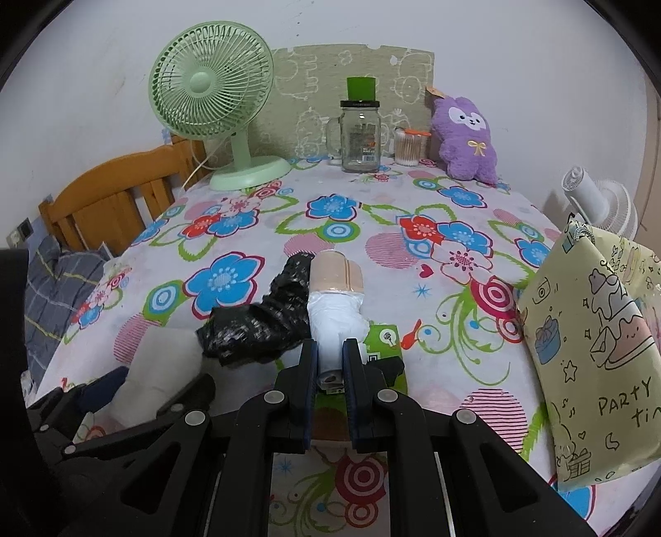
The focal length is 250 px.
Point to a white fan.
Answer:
(599, 203)

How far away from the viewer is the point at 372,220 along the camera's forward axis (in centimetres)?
30.0

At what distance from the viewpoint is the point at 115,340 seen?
17.6 centimetres

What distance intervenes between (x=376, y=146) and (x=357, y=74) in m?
0.208

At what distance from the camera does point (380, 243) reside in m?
0.263

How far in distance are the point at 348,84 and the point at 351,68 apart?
13.3 centimetres

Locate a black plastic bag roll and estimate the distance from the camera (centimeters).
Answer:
(265, 322), 15.9 centimeters

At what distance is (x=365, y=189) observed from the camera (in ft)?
1.241

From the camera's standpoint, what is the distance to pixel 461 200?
346 millimetres

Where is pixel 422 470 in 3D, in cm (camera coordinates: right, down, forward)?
(2.3, 4.5, 4.6)

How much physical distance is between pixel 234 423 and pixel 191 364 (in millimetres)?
80

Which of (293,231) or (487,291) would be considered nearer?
(487,291)

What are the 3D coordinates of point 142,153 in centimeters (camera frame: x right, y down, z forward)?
(-50.2, -35.0, 48.3)

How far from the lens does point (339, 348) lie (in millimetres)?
122

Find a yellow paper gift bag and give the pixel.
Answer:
(595,355)

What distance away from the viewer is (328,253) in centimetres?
17.1

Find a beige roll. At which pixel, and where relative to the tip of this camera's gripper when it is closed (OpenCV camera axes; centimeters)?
(337, 271), offset (0.4, -4.4, 3.1)

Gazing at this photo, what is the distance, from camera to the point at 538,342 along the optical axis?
13.3 centimetres

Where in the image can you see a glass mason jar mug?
[360, 136]

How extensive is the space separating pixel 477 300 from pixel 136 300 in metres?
0.338

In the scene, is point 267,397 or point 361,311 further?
point 361,311

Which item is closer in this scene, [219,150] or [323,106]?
[323,106]

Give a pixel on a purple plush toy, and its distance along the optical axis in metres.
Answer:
(469,136), 0.385 metres
